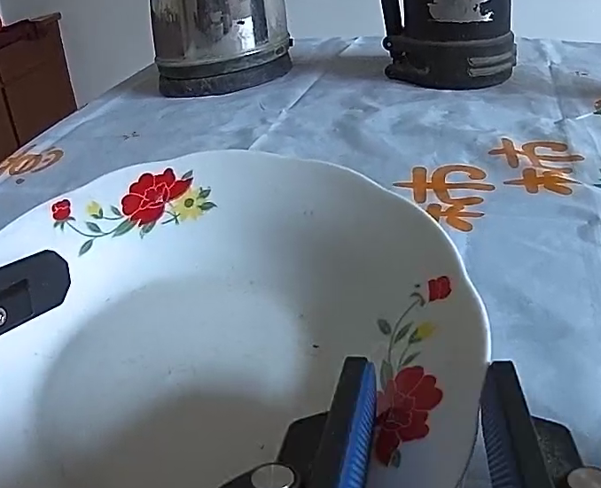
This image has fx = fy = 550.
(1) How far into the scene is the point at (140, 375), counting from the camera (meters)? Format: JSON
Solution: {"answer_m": 0.169}
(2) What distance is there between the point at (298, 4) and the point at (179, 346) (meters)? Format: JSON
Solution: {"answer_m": 1.839}
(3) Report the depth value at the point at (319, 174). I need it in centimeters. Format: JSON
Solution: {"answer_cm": 18.8}
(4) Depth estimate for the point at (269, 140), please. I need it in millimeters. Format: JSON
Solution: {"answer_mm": 436}
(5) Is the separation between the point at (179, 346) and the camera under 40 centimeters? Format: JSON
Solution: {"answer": true}
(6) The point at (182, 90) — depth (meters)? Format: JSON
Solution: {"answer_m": 0.569}
